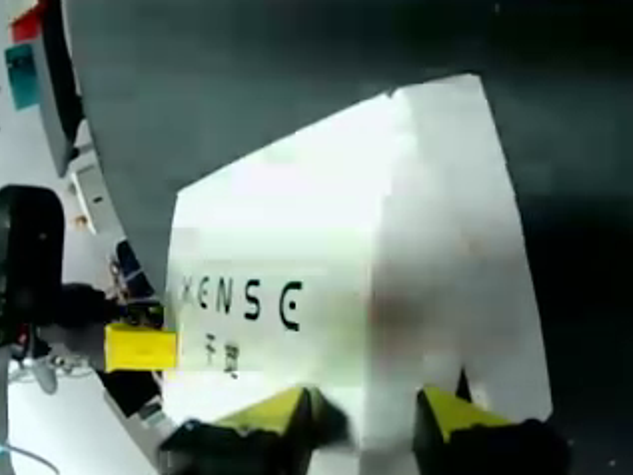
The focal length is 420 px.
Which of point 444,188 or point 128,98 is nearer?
point 444,188

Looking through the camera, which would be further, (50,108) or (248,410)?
(50,108)

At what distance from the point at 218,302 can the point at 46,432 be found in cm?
324.4

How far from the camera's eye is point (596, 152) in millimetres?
102

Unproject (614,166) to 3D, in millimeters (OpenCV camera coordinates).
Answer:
(86, -20, 99)

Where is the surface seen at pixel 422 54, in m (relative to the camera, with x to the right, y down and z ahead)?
(0.037, -0.065, 0.135)

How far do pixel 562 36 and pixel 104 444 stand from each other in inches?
136.30

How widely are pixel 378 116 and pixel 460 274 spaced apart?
4.8cm

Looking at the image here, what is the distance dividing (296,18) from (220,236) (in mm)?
105

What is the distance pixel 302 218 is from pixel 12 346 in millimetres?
227

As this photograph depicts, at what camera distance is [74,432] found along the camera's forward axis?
8.166 ft

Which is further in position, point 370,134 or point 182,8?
point 182,8

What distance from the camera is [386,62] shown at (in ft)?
0.49

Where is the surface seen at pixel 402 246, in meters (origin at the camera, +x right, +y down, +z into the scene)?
(0.021, 0.002, 0.101)

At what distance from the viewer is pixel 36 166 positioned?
8.262 feet

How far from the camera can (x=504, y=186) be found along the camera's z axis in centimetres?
12.7

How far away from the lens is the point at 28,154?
2.46 meters

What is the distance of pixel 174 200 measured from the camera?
0.41 meters

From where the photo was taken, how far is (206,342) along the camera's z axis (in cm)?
18.2

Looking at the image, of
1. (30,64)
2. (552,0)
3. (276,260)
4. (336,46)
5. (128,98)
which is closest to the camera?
(552,0)

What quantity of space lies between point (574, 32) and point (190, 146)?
28.7 cm

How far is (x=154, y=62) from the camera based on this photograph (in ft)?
1.06

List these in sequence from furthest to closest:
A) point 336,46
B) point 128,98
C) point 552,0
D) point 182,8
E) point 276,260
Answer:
point 128,98
point 182,8
point 336,46
point 276,260
point 552,0
